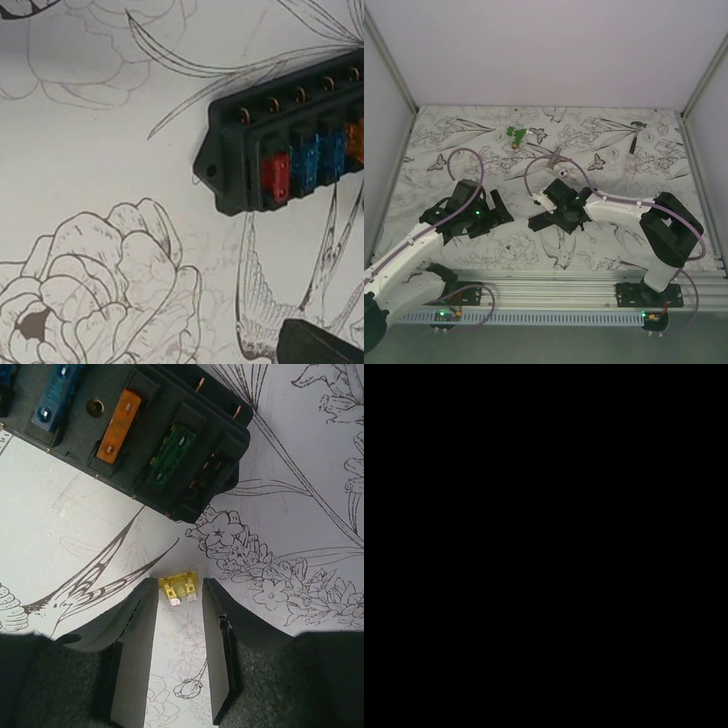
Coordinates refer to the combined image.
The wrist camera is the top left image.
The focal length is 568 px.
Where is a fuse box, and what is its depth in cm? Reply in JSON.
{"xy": [305, 135], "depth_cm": 22.4}
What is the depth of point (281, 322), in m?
0.322
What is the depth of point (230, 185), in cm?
24.4
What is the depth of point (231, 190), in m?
0.244
